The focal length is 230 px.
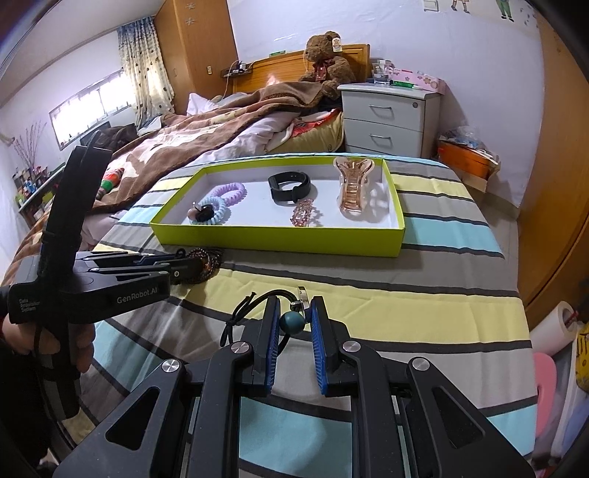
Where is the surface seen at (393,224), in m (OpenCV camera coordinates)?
(0.102, -0.023, 0.213)

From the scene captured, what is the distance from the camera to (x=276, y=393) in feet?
0.41

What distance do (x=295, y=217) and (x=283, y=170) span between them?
0.11 metres

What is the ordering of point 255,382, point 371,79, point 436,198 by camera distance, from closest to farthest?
point 255,382 → point 436,198 → point 371,79

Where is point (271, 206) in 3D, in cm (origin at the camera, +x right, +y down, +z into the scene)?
(-2.6, -4.9, 27.1)

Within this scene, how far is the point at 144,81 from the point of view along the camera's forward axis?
1632 mm

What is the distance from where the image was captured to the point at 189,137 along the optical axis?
0.95m

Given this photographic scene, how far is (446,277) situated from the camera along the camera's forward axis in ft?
0.54

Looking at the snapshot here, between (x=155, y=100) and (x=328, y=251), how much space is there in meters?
2.90

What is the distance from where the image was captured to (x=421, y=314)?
147mm

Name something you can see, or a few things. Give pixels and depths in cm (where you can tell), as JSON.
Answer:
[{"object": "dark beaded bracelet", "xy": [206, 259]}, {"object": "teal bead", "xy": [292, 322], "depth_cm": 10.9}, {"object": "lime-green tray", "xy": [280, 243], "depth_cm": 20.7}]

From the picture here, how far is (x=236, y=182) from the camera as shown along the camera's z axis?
33.8 centimetres

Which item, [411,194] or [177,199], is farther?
[177,199]

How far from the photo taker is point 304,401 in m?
0.12

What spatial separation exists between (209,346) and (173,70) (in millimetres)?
2754

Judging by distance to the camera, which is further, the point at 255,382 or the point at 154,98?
the point at 154,98

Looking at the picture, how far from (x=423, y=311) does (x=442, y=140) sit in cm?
114.2

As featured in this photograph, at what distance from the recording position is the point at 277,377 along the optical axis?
0.437ft
